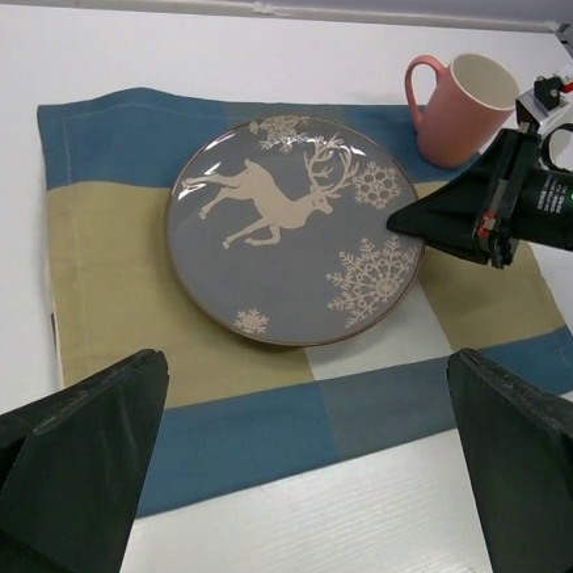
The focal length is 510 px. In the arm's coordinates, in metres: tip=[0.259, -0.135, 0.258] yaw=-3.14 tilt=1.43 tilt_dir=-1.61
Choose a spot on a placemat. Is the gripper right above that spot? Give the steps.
Placemat: at (258, 414)
Where the gripper would land: (213, 496)
Error right in the picture ≈ 0.027 m
Error up in the picture ≈ 0.058 m
Picture right, in the arm's axes = (cos(yaw), sin(yaw)) = (cos(-3.14), sin(-3.14)) = (-1.000, -0.002)
Picture up, in the arm's axes = (-sin(yaw), cos(yaw)) = (0.002, -1.000)
Move = error right × picture right + error up × picture up = 0.027 × (-1.000, -0.002) + 0.058 × (0.002, -1.000) = (-0.027, -0.058) m
Goal = tip + move = (0.259, -0.135) + (-0.027, -0.058) = (0.232, -0.193) m
Length of the move = √((-0.027)² + (-0.058)²) = 0.064 m
Lined up (within 0.02 m)? 0.064 ≥ 0.02, so no
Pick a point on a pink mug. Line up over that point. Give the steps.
Pink mug: at (474, 97)
Where the gripper would land: (213, 496)
Error right in the picture ≈ 0.196 m
Error up in the picture ≈ 0.351 m
Picture right, in the arm's axes = (cos(yaw), sin(yaw)) = (cos(-3.14), sin(-3.14)) = (-1.000, -0.002)
Picture up, in the arm's axes = (-sin(yaw), cos(yaw)) = (0.002, -1.000)
Move = error right × picture right + error up × picture up = 0.196 × (-1.000, -0.002) + 0.351 × (0.002, -1.000) = (-0.195, -0.351) m
Goal = tip + move = (0.259, -0.135) + (-0.195, -0.351) = (0.064, -0.486) m
Length of the move = √((-0.195)² + (-0.351)²) = 0.402 m
Lined up already (within 0.02 m)? 0.402 ≥ 0.02, so no
